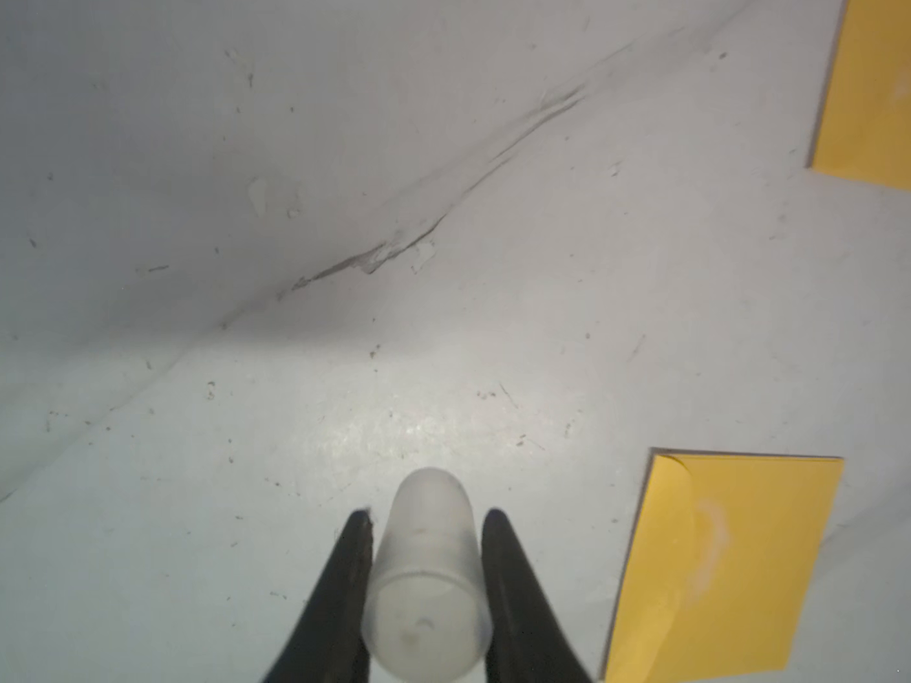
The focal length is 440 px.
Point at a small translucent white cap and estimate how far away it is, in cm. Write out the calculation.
Pixel: (425, 614)
Opposite edges: (367, 587), (481, 567)
Size in the image = sqrt((481 - 367)^2 + (587 - 567)^2) = 116 px
True size: about 1.9 cm
Depth = focal length * true size / size in the image = 440 * 1.9 / 116 = 7.2 cm
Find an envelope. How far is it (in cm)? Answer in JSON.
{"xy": [735, 514], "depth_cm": 20.1}
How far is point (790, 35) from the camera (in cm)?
16.6
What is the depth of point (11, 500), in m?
0.137
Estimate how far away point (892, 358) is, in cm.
20.7
